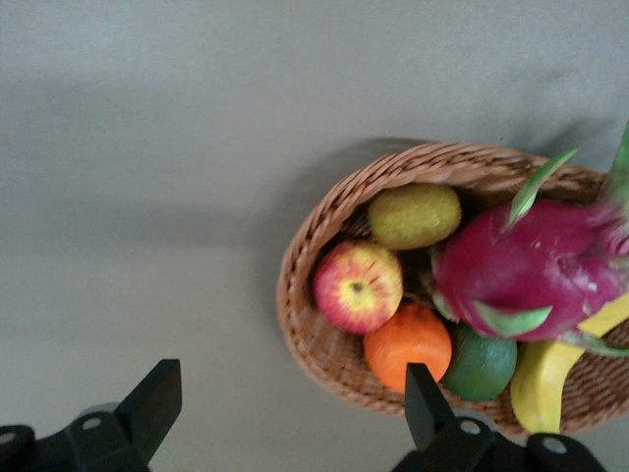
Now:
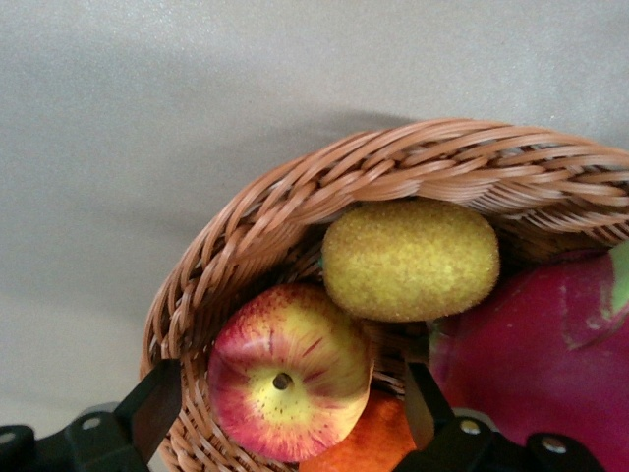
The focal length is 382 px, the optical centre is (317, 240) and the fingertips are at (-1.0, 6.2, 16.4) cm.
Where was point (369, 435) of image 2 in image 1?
[404, 320]
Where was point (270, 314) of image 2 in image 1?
[347, 252]
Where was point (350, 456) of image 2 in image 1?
[396, 330]
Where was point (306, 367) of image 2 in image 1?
[369, 276]
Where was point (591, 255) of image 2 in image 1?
[508, 199]
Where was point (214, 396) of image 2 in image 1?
[321, 300]
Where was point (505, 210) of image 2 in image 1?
[463, 184]
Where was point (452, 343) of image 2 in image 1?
[443, 256]
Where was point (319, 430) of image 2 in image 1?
[380, 309]
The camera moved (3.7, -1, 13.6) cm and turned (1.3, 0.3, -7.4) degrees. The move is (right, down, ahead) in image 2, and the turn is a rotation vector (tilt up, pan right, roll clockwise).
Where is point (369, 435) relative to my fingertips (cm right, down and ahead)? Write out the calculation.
Match in image 1: (404, 320)
Lens distortion: small
With the camera's turn undone = (404, 320) rotated by (-1.3, -0.3, 7.4) degrees = (391, 339)
Shift in y = 339 - 435 = -96 px
Pixels from centre = 339 - 240 = 99 px
Depth = (focal length * move down - pixels from centre * move ahead) / shift = (382 * (-1) - 99 * 13.6) / (-96) = (-382 - 1346.4) / (-96) = -1728.4 / (-96) = 18.0 cm
Right of the camera = (x - centre x) * depth / focal length = (369 - 317) * 18.0 / 382 = 2.5 cm
Down from the camera = (y - centre y) * depth / focal length = (435 - 240) * 18.0 / 382 = 9.2 cm
From the fingertips = (right, down, depth) - fingertips = (2.5, 9.2, 18.0) - (-1.0, 6.2, 16.4) = (3.5, 3.0, 1.6) cm
If I closed now, would that point be between the fingertips? no
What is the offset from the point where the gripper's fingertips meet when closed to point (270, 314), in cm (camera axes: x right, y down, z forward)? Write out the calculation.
Match in image 1: (347, 252)
Lens distortion: small
With the camera's turn undone = (347, 252) rotated by (-1.3, -0.3, 7.4) degrees = (343, 264)
Shift in x = 343 - 270 = 73 px
Pixels from centre = 343 - 317 = 26 px
Depth = (focal length * move right - pixels from centre * move ahead) / shift = (382 * 3.7 - 26 * 13.6) / 73 = (1413.4 - 353.6) / 73 = 1059.8 / 73 = 14.5 cm
Right of the camera = (x - centre x) * depth / focal length = (270 - 317) * 14.5 / 382 = -1.8 cm
Down from the camera = (y - centre y) * depth / focal length = (314 - 240) * 14.5 / 382 = 2.8 cm
From the fingertips = (right, down, depth) - fingertips = (-1.8, 2.8, 14.5) - (-1.0, 6.2, 16.4) = (-0.8, -3.4, -1.9) cm
If I closed now, would that point be between the fingertips? no
